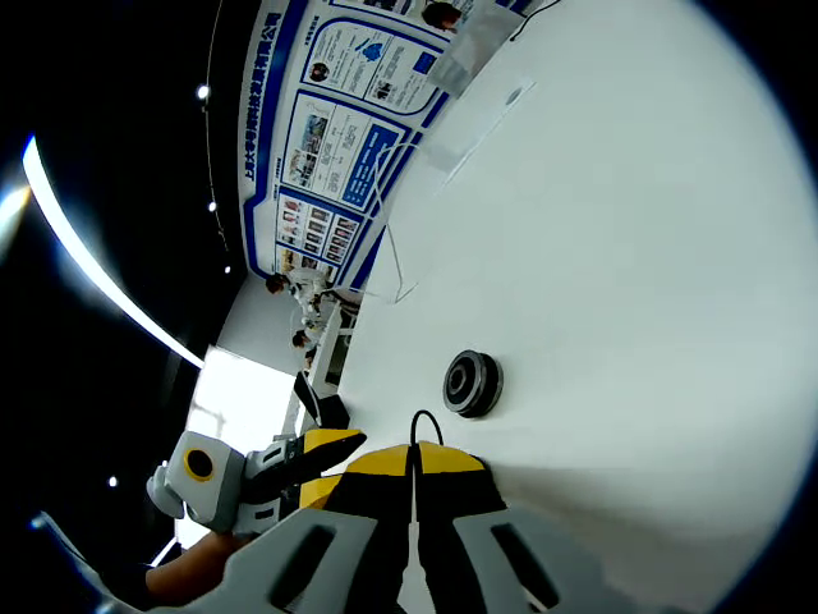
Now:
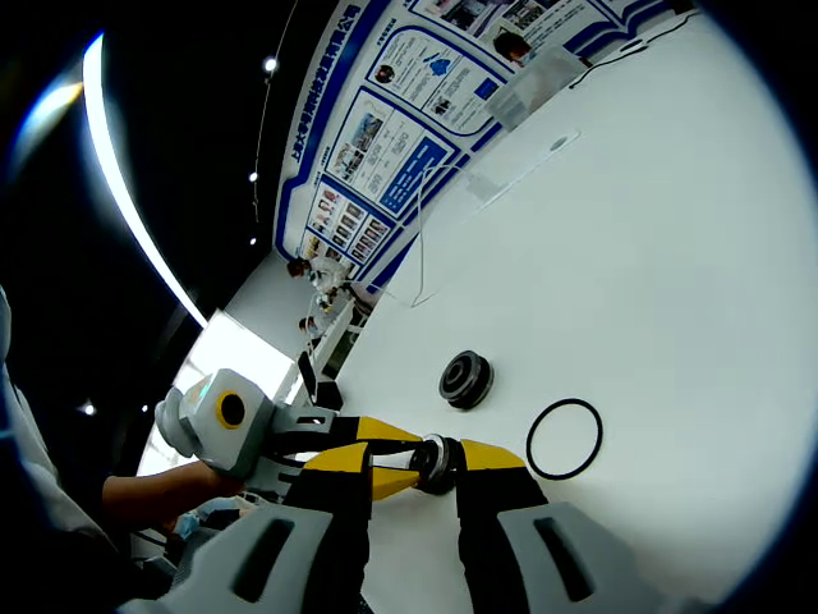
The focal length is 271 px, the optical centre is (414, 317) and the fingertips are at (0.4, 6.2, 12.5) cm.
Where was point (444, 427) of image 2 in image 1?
[459, 441]
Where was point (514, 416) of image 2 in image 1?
[534, 419]
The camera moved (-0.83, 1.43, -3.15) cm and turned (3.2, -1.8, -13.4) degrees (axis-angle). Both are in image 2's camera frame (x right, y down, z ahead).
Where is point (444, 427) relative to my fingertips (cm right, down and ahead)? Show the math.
Match in image 1: (459, 441)
Lens distortion: small
Corrected for the turn = (459, 441) rotated by (-3.2, 1.8, 13.4) degrees = (436, 469)
Disparity in y = 469 - 427 = 42 px
Pixels from centre = 469 - 317 = 152 px
Depth = (focal length * move down - pixels from centre * move ahead) / disparity = (271 * 1.43 - 152 * (-3.15)) / 42 = (387.53 - (-478.8)) / 42 = 866.33 / 42 = 20.6 cm
Right of the camera ≈ 2.4 cm
Down from the camera ≈ 9.0 cm
From the fingertips = (right, down, depth) - fingertips = (2.4, 9.0, 20.6) - (0.4, 6.2, 12.5) = (2.0, 2.8, 8.1) cm
Between the fingers? no
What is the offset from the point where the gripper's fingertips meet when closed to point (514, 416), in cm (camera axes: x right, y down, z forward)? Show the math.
Match in image 1: (534, 419)
Lens distortion: too large to triangulate
Depth by eye ≈ 14.8 cm
Right of the camera ≈ 6.1 cm
Down from the camera ≈ 6.0 cm
From the fingertips = (right, down, depth) - fingertips = (6.1, 6.0, 14.8) - (0.4, 6.2, 12.5) = (5.7, -0.2, 2.3) cm
Between the fingers? no
